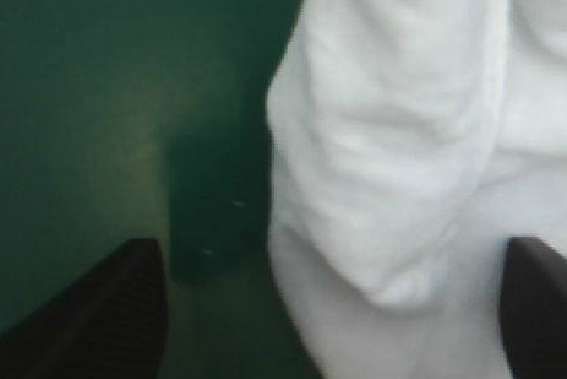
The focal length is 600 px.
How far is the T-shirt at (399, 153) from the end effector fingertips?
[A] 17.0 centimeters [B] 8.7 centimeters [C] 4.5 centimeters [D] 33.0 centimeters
[C] 4.5 centimeters
